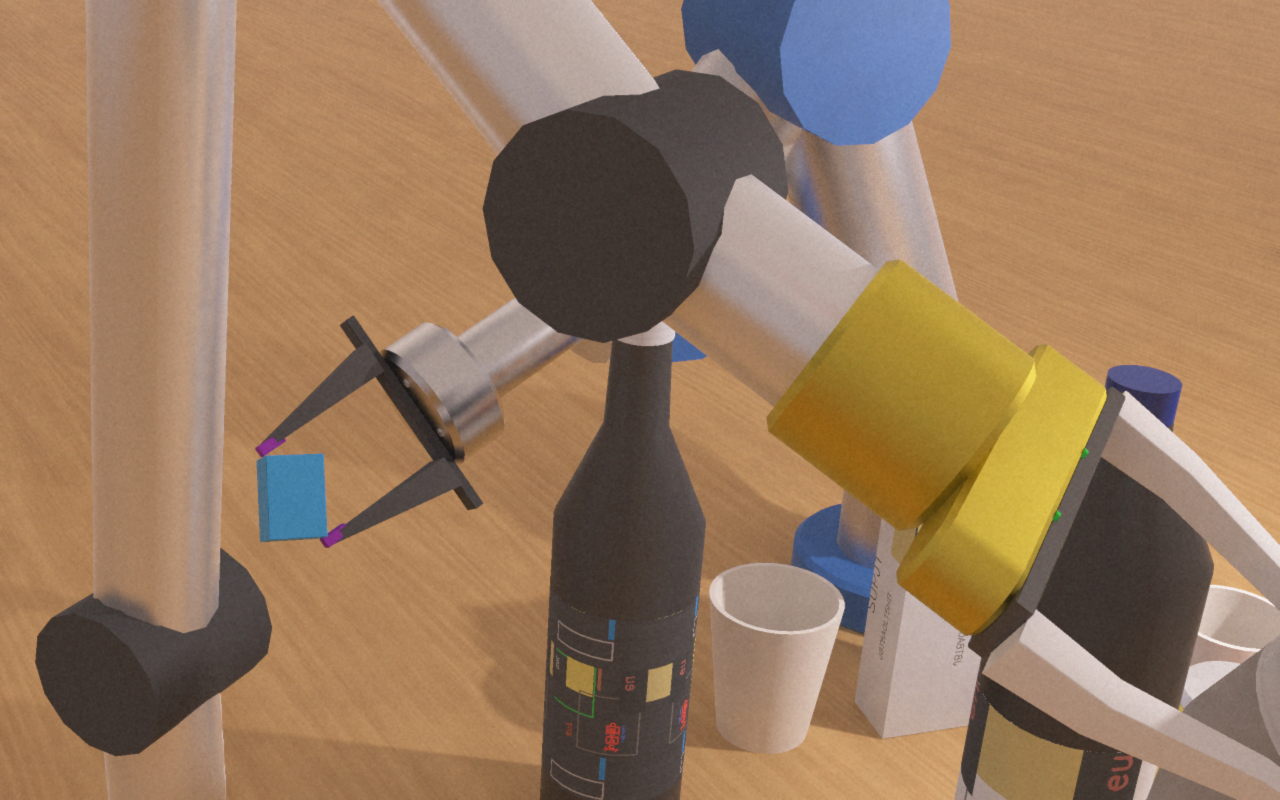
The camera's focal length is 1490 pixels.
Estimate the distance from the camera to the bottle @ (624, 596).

About 71.5 cm from the camera.

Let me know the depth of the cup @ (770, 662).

84.1 cm, roughly.

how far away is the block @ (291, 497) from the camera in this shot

Its depth is about 81.8 cm.

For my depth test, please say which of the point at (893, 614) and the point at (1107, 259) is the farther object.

The point at (1107, 259) is more distant.

